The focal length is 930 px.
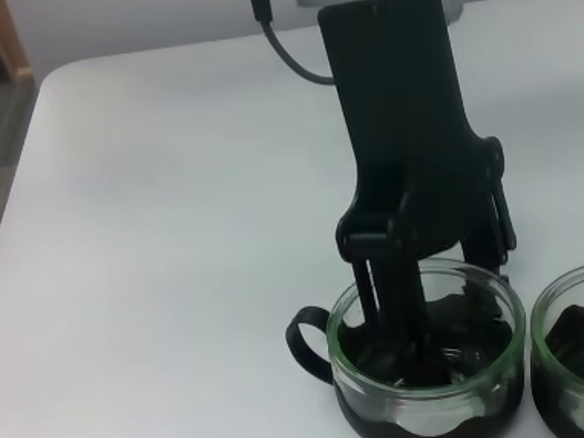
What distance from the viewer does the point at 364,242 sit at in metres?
0.32

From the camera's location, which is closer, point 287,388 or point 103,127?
point 287,388

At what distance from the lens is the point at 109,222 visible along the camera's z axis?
51.0 cm

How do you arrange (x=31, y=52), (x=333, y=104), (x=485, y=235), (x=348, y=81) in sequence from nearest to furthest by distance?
(x=348, y=81) → (x=485, y=235) → (x=333, y=104) → (x=31, y=52)

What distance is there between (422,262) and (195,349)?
0.12 meters

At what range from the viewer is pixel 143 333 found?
0.43 m

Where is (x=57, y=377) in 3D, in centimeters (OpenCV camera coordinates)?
(-10.3, 7.1, 42.1)

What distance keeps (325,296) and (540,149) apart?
0.509 feet

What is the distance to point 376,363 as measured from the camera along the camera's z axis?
13.95 inches

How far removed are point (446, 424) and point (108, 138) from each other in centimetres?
32.6

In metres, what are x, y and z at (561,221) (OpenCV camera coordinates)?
(0.132, 0.001, 0.449)

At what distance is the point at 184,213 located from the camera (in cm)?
50.5

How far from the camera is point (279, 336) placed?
0.42m

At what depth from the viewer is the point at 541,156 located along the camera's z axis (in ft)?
1.62

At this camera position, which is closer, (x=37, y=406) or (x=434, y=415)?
(x=434, y=415)

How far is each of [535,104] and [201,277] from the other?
0.22 m

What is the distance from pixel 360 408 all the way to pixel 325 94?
0.939ft

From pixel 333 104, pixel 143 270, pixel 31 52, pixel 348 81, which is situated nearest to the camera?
pixel 348 81

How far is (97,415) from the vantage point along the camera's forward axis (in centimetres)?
39.8

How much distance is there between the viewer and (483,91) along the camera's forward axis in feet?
1.83

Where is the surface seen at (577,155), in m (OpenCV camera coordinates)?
(0.152, -0.034, 0.490)

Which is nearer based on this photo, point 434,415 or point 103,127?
point 434,415

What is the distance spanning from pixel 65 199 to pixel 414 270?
0.26 m
